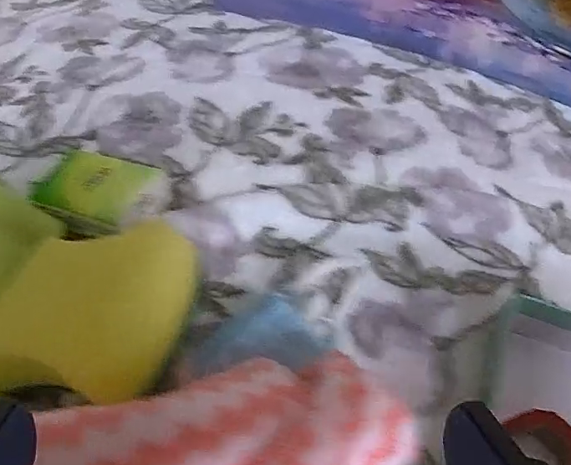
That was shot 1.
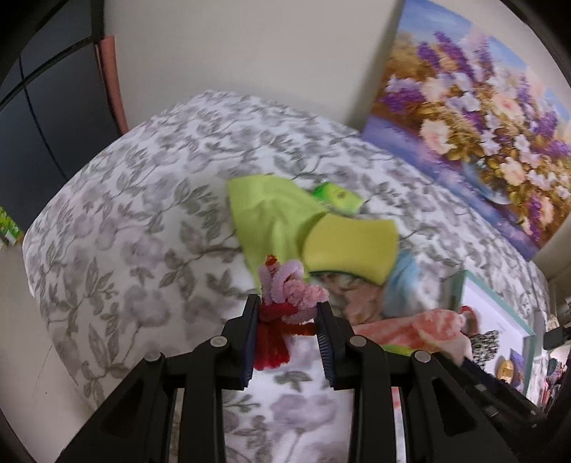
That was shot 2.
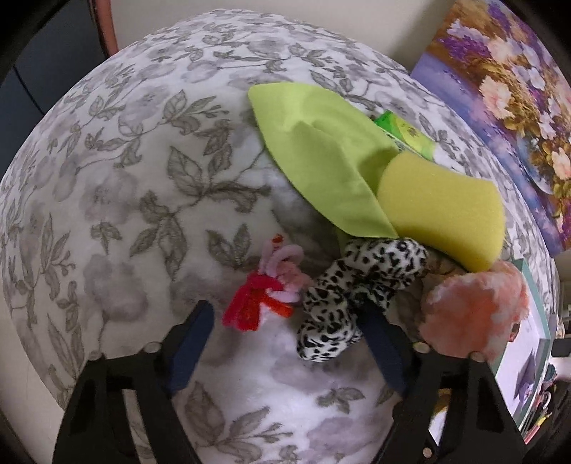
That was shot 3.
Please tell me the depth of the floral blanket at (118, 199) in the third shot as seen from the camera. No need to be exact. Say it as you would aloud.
fourteen centimetres
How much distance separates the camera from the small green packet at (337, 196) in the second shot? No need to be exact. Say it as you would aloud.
twenty-nine centimetres
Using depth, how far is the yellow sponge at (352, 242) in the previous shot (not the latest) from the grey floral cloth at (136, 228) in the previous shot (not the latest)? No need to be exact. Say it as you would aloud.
twenty-nine centimetres
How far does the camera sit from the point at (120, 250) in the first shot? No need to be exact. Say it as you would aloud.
nineteen centimetres
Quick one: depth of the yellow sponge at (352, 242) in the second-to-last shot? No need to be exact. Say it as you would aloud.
twenty-two centimetres
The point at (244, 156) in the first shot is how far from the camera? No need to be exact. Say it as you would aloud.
thirty-two centimetres
